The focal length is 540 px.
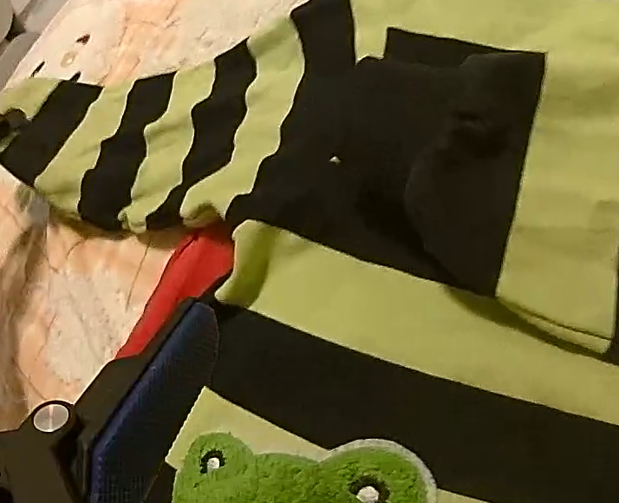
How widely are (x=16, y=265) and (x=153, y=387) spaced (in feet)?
1.228

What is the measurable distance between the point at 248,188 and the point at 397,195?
82 mm

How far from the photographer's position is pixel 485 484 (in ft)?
0.524

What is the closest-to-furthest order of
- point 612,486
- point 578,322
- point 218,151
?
1. point 612,486
2. point 578,322
3. point 218,151

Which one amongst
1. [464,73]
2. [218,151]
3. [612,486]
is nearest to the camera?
[612,486]

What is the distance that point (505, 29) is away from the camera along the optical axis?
0.772 feet

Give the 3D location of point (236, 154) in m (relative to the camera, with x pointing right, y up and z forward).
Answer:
(-0.043, 0.054, 0.298)

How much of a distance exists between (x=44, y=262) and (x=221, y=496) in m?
0.259

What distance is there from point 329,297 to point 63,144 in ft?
0.928

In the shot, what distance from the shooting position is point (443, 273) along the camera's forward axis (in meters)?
0.201

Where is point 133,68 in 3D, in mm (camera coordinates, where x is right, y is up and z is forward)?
(-167, 157, 446)

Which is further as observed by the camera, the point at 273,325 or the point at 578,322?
the point at 273,325

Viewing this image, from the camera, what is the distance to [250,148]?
0.953 ft

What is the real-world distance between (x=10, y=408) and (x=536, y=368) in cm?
33.7

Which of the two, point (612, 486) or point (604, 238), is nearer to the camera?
point (612, 486)

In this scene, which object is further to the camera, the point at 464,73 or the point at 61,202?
the point at 61,202

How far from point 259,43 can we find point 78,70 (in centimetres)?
29.2

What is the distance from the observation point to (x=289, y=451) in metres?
0.195

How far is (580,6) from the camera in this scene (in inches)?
8.62

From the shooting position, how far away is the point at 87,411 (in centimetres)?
8.3

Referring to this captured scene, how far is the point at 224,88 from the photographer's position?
1.122 feet

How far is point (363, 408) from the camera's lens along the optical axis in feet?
0.627

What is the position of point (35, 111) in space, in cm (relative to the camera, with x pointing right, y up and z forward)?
(-23.9, 10.4, 39.9)
